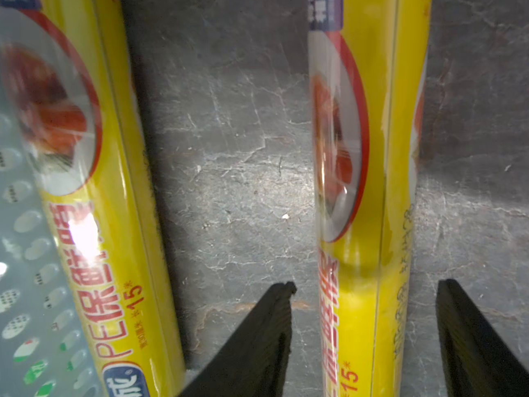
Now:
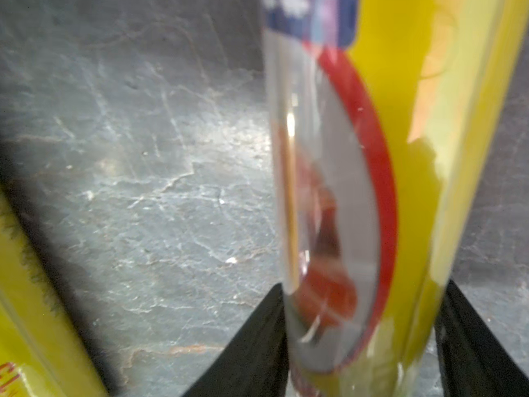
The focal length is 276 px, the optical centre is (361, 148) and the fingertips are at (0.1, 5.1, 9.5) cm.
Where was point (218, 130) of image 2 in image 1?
[282, 114]
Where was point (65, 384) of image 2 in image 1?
[164, 329]
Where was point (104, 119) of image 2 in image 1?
[216, 113]
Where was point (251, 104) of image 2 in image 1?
[302, 95]
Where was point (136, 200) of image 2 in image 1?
[227, 170]
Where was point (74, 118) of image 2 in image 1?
[198, 114]
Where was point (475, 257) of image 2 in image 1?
[461, 202]
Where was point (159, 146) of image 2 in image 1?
[246, 129]
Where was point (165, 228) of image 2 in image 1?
[242, 192]
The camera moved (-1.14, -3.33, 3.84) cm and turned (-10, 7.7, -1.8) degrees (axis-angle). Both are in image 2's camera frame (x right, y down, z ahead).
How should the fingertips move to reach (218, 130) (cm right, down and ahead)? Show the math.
In image 1: (282, 114)
Lens distortion: small
Without the rotation = (282, 114) rotated by (10, -7.7, 1.8) degrees = (238, 57)
Parallax in y = 57 − 130 = -73 px
Pixels from centre = 57 − 148 = -91 px
Depth = (focal length × move down − pixels from centre × move ahead) / parallax = (276 × (-3.33) − (-91) × 3.84) / (-73) = (-919.08 − (-349.44)) / (-73) = -569.64 / (-73) = 7.8 cm
Right of the camera = (x − centre x) × depth / focal length = (218 − 361) × 7.8 / 276 = -4.0 cm
Down from the camera = (y − centre y) × depth / focal length = (130 − 148) × 7.8 / 276 = -0.5 cm
Offset = (right, down, depth) − fingertips = (-4.0, -0.5, 7.8) − (0.1, 5.1, 9.5) = (-4.1, -5.6, -1.7) cm
If I closed now, would that point be between the fingertips? no
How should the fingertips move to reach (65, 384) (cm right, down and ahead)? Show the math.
In image 1: (164, 329)
Lens distortion: small
Without the rotation = (164, 329) rotated by (10, -7.7, 1.8) degrees = (120, 275)
Parallax in y = 275 − 384 = -109 px
Pixels from centre = 275 − 148 = 127 px
Depth = (focal length × move down − pixels from centre × move ahead) / parallax = (276 × (-3.33) − 127 × 3.84) / (-109) = (-919.08 − 487.68) / (-109) = -1406.76 / (-109) = 12.9 cm
Right of the camera ≈ -13.9 cm
Down from the camera ≈ 10.3 cm
Offset = (right, down, depth) − fingertips = (-13.9, 10.3, 12.9) − (0.1, 5.1, 9.5) = (-14.0, 5.2, 3.4) cm
If I closed now, would that point be between the fingertips? no
